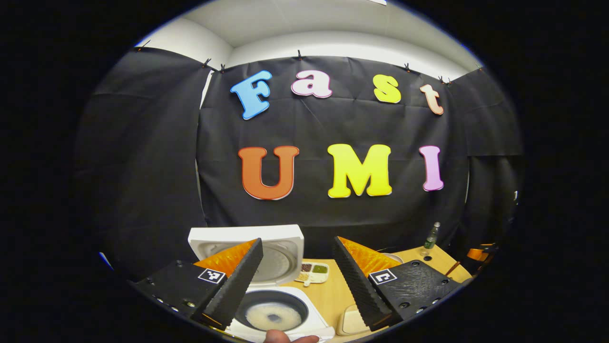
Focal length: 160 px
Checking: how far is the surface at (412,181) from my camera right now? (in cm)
66.1 cm
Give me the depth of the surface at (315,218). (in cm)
71.1 cm
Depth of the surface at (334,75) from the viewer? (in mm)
697 mm
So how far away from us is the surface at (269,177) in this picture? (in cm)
73.6 cm
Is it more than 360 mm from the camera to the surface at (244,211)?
Yes
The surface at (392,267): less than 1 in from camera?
No
